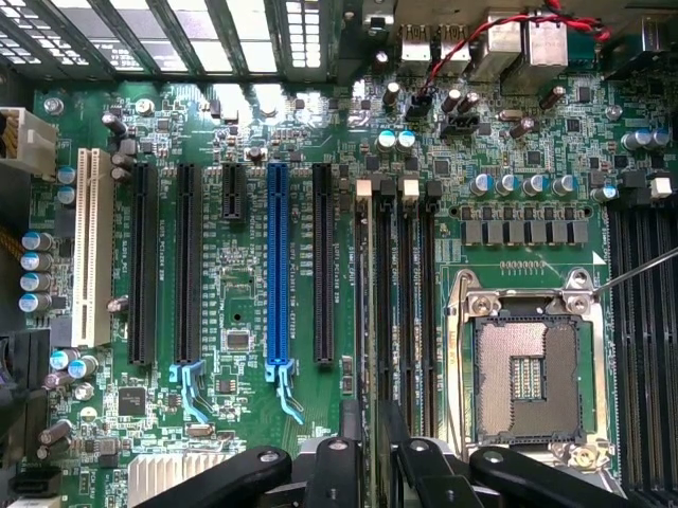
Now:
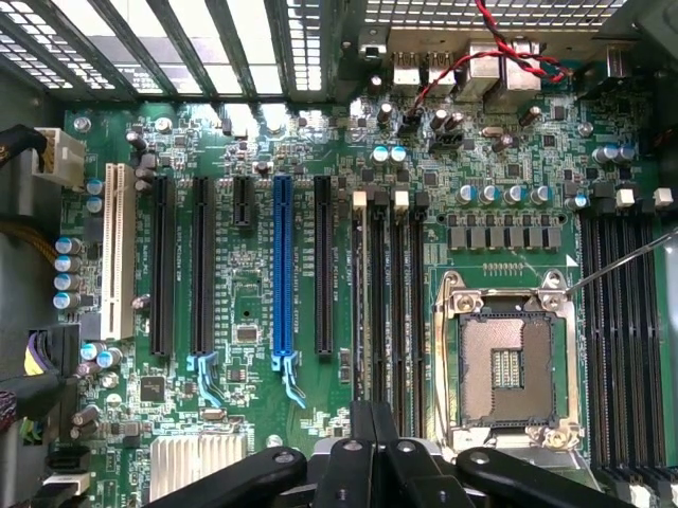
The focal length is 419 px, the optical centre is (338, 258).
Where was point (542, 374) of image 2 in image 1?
[567, 384]
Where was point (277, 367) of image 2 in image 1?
[271, 378]
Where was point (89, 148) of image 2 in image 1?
[62, 133]
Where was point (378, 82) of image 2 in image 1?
[384, 58]
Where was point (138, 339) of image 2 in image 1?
[116, 345]
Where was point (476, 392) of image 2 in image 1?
[493, 404]
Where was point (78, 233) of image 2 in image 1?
[50, 227]
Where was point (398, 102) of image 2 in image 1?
[406, 82]
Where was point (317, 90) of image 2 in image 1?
[316, 67]
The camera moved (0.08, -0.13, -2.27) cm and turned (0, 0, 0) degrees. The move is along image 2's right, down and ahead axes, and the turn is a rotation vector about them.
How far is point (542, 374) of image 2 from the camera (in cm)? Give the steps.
In image 1: (567, 384)
Lens distortion: small
Corrected for the turn = (567, 384) rotated by (0, 0, 0) degrees = (567, 384)
Disparity in x = 567 - 542 = 25 px
Pixels from centre = 567 - 338 = 229 px
Depth = (focal length * move right - pixels from centre * move ahead) / disparity = (419 * 0.08 - 229 * (-2.27)) / 25 = (33.52 - (-519.83)) / 25 = 553.35 / 25 = 22.1 cm
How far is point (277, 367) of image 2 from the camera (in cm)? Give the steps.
In image 1: (271, 378)
Lens distortion: small
Corrected for the turn = (271, 378) rotated by (0, 0, 0) degrees = (271, 378)
Disparity in y = 378 - 367 = 11 px
Pixels from centre = 378 - 258 = 120 px
Depth = (focal length * move down - pixels from centre * move ahead) / disparity = (419 * (-0.13) - 120 * (-2.27)) / 11 = (-54.47 - (-272.4)) / 11 = 217.93 / 11 = 19.8 cm
